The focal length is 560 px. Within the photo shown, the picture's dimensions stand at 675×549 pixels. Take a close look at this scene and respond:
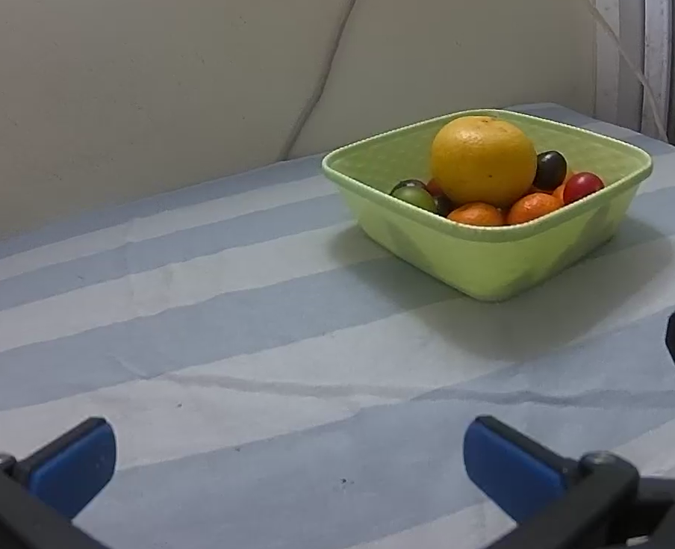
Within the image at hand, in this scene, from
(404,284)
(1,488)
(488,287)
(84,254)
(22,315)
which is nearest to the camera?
(1,488)

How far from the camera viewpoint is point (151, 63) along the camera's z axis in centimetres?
48.4

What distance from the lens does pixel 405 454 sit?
0.218m

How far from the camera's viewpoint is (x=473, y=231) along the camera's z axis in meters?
0.253

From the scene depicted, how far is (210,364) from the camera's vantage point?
28.3cm

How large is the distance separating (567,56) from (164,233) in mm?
520

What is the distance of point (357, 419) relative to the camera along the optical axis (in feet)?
0.782

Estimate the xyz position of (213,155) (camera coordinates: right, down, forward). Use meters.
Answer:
(-0.125, -0.121, 0.548)

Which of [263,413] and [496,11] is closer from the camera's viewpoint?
[263,413]

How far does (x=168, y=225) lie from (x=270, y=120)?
0.553 ft

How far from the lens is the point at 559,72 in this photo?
0.621m

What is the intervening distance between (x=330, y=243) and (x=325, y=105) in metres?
0.239

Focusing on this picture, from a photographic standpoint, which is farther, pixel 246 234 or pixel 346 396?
pixel 246 234

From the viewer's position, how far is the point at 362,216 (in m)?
0.357

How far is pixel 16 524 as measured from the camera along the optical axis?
2.67 inches

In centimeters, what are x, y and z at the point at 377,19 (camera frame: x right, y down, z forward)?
(4.4, -26.2, 53.1)

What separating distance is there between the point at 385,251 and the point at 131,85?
1.019ft

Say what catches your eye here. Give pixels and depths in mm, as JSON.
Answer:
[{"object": "dark plum", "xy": [550, 169], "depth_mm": 327}, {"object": "light green basket", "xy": [507, 259], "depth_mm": 268}]
